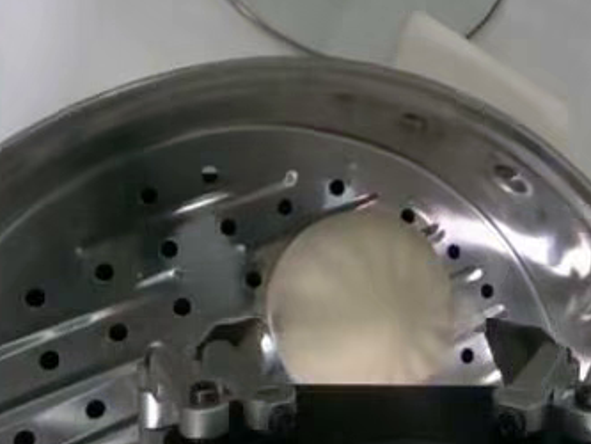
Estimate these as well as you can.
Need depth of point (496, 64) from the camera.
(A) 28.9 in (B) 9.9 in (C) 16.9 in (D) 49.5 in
C
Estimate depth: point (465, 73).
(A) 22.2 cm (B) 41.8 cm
B
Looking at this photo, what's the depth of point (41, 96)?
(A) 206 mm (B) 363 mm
B
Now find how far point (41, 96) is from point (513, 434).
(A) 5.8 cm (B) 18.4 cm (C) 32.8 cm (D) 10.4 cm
C
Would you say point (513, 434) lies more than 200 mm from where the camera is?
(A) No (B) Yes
A
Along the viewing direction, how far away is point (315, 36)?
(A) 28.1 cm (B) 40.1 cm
B
